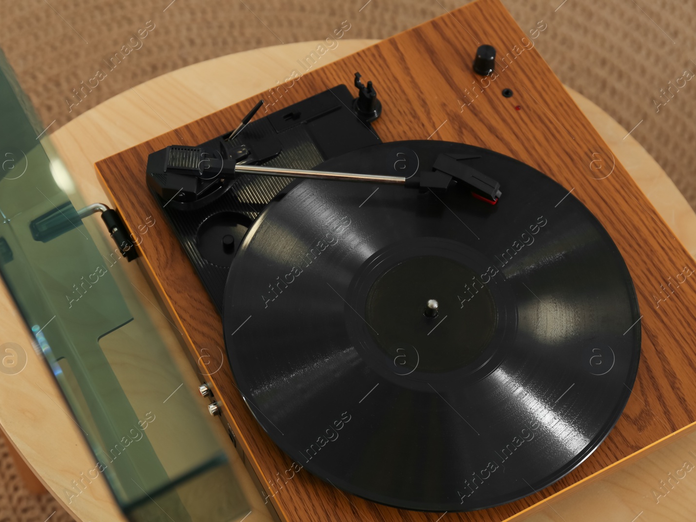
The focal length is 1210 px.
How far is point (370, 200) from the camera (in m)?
0.894
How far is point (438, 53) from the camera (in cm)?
99.2
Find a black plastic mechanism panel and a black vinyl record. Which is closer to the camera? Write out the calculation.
Black plastic mechanism panel: at (252, 192), depth ≈ 92.7 cm
Black vinyl record: at (449, 366), depth ≈ 83.9 cm
Compare the depths: 83.9 < 92.7
Answer: black vinyl record
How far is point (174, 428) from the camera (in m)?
0.941
